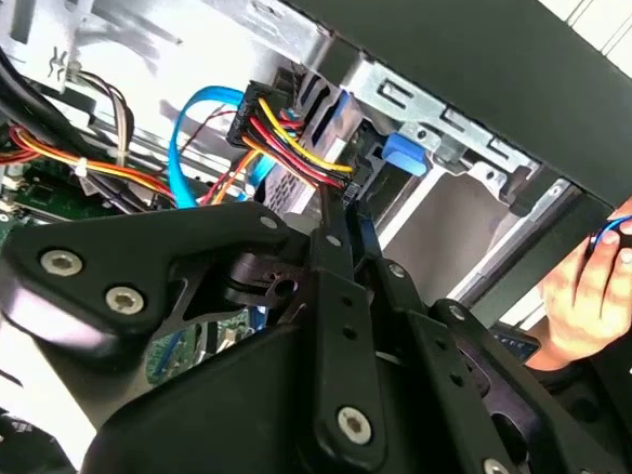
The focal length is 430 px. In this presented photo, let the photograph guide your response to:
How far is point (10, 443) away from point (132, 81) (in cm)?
28.2

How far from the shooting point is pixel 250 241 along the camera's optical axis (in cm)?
10.5

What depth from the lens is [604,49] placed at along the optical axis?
30.8cm

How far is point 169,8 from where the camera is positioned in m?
0.256

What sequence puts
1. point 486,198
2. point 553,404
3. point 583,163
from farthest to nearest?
point 486,198, point 583,163, point 553,404

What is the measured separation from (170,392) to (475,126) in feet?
0.414

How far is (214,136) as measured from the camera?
309mm

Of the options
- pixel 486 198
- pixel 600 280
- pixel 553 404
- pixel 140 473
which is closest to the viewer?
pixel 140 473

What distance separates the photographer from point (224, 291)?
0.112m

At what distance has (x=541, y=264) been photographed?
0.180 metres

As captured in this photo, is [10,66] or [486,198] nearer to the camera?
[10,66]

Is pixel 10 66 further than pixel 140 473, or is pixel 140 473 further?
pixel 10 66

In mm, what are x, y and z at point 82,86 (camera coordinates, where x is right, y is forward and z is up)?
(-152, 274, 98)

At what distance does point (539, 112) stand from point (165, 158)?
249 millimetres

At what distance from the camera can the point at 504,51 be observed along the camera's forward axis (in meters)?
0.128

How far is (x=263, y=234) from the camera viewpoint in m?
0.109

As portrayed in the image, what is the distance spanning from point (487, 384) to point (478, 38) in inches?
3.80

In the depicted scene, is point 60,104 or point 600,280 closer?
point 60,104

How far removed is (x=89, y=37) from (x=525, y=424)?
0.980 feet

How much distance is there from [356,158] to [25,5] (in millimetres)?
174

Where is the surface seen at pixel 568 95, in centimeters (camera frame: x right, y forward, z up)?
(8.1, 13.9, 4.5)

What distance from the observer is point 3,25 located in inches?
7.94

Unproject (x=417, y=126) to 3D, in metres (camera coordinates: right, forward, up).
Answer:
(0.036, 0.153, 0.039)
